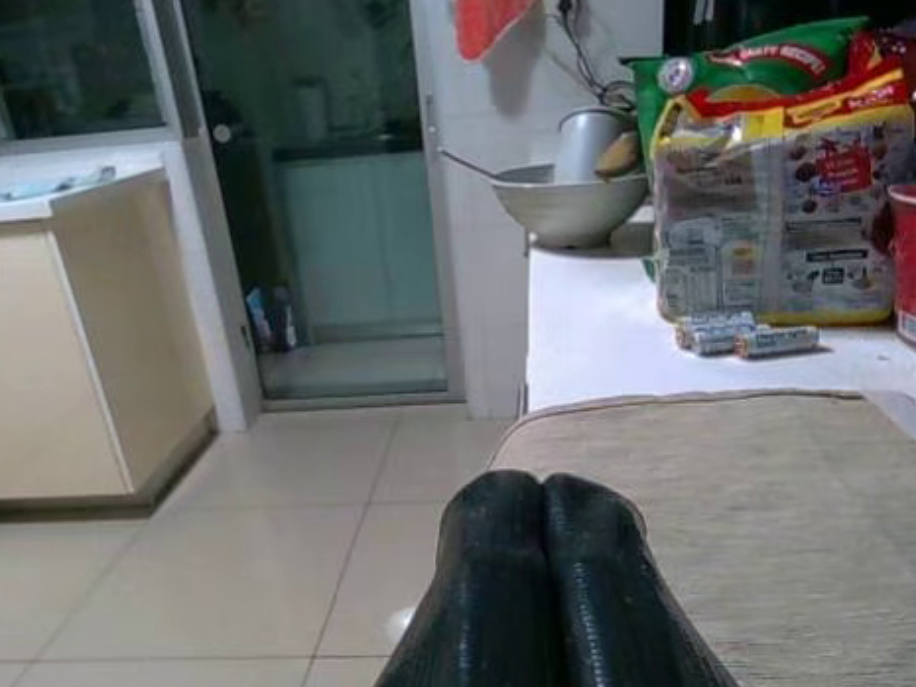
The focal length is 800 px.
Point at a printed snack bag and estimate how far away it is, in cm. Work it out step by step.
Position in the image: (771, 187)
Endpoints: (654, 189), (885, 189)
Apparent size = 885 - 654 = 231 px
Physical size: about 13.2 cm
Depth = focal length * physical size / apparent size = 800 * 13.2 / 231 = 45.7 cm
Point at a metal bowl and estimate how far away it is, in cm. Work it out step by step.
Position in the image: (566, 215)
Endpoints: (503, 205), (639, 205)
Apparent size = 639 - 503 = 136 px
Physical size: about 12.6 cm
Depth = focal length * physical size / apparent size = 800 * 12.6 / 136 = 74.1 cm
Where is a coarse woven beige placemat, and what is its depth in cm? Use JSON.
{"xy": [907, 640], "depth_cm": 23.5}
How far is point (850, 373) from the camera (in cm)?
43.5
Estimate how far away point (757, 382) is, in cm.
43.1
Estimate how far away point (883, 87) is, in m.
0.458
